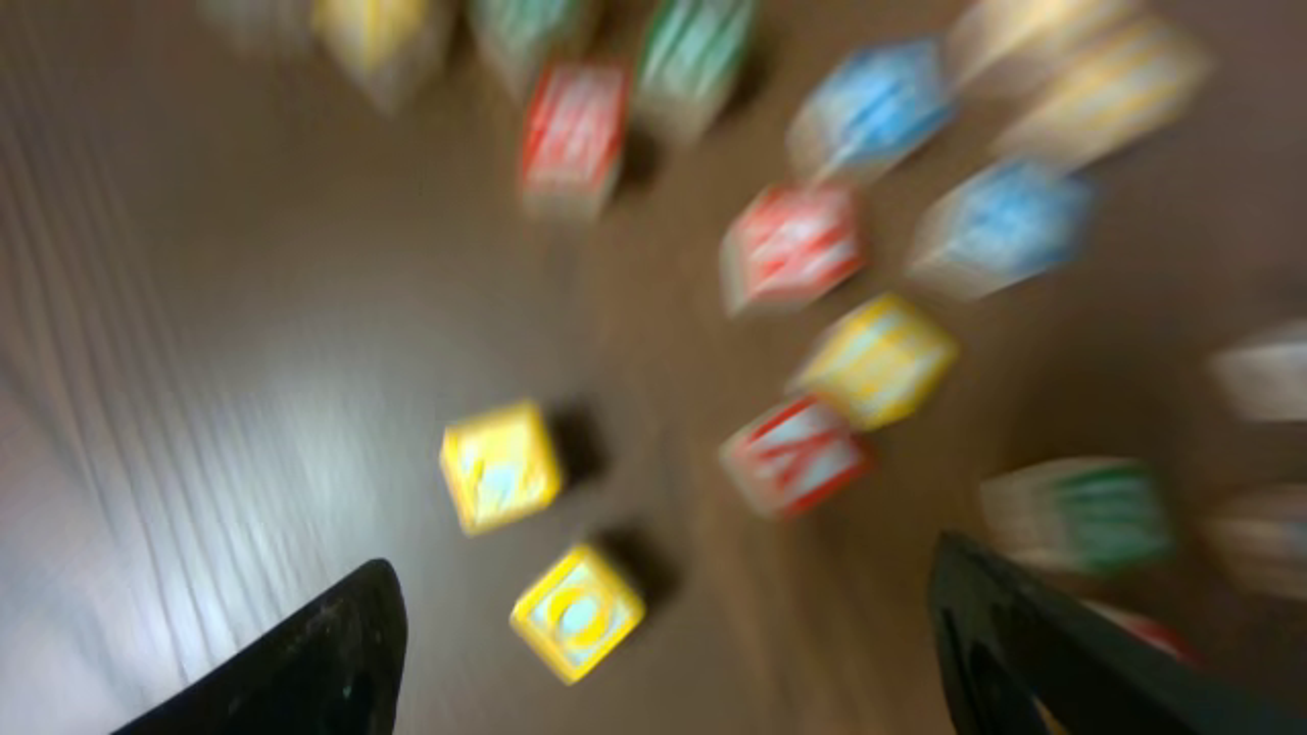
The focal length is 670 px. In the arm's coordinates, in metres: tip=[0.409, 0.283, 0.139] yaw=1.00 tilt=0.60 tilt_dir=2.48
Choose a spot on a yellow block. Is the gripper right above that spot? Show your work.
Yellow block: pixel (578, 611)
Spot straight below the gripper: (624, 529)
Error right in the image: about -0.013 m
Error up in the image: about -0.022 m
Image right, in the arm's axes = (cos(yaw), sin(yaw)) = (cos(1.00), sin(1.00)) = (0.540, 0.841)
Image up, in the arm's axes = (-sin(yaw), cos(yaw)) = (-0.841, 0.540)
Move = error right * image right + error up * image up = -0.013 * (0.540, 0.841) + (-0.022) * (-0.841, 0.540) = (0.011, -0.023) m
Goal = tip + move = (0.409, 0.283) + (0.011, -0.023) = (0.420, 0.260) m
Length of the move = sqrt(0.011^2 + (-0.023)^2) = 0.025 m
Lined up (within 0.02 m)? 0.025 >= 0.02, so no
